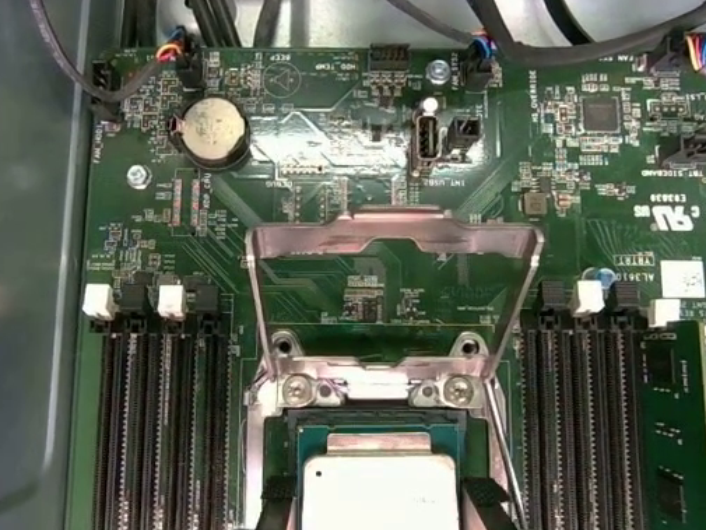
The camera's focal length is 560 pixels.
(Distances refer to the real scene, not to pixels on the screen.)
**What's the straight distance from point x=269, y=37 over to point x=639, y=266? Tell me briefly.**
The Euclidean distance from point x=269, y=37 to point x=639, y=266 measures 145 mm.

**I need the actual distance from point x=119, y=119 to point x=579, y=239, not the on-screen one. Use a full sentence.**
In the real scene, point x=119, y=119 and point x=579, y=239 are separated by 149 mm, point to point.

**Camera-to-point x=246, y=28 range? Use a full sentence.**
The estimated depth of point x=246, y=28 from the camera is 198 mm.

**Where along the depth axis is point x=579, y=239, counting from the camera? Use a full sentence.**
From the viewpoint of this photo, point x=579, y=239 is 173 mm away.

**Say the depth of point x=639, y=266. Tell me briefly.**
The z-distance from the camera to point x=639, y=266 is 172 mm.

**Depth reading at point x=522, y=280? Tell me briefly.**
Point x=522, y=280 has a depth from the camera of 171 mm.

